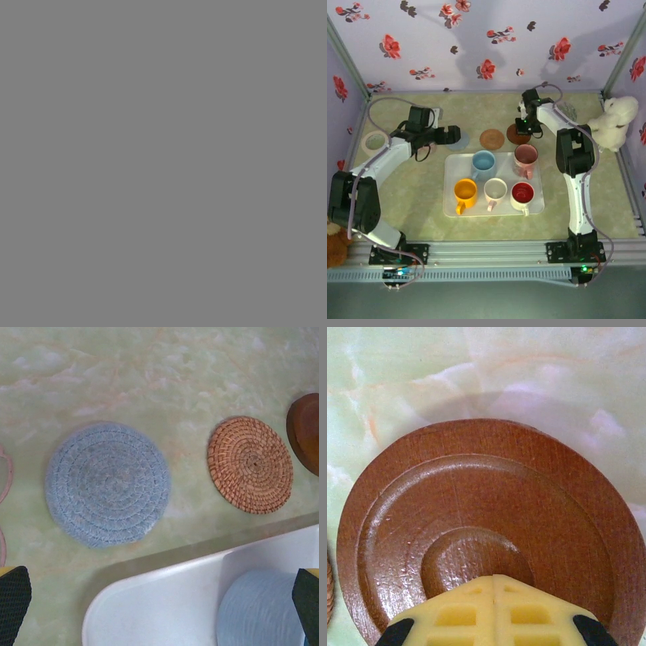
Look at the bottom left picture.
**Say how far the tool tip is from the white tray at (142,615).**
My estimate: 0.146 m.

